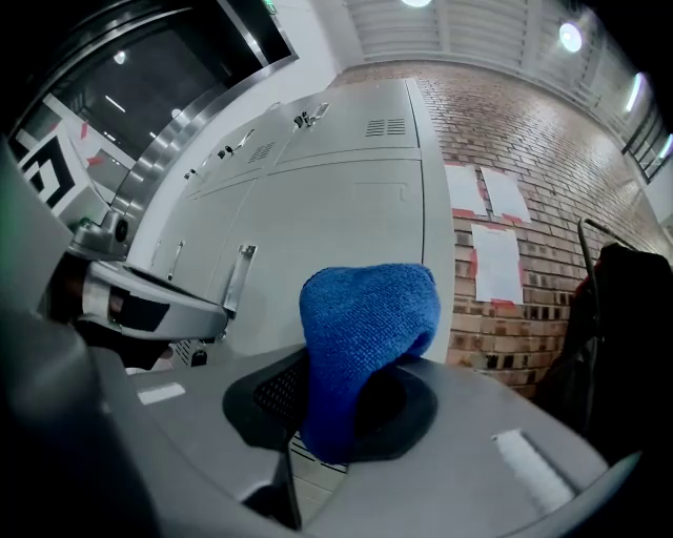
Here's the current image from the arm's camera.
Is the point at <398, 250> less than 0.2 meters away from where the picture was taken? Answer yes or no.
Yes.
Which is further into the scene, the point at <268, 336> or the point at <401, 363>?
It would be the point at <268, 336>.
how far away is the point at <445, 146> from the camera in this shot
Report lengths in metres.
0.651 meters, roughly.
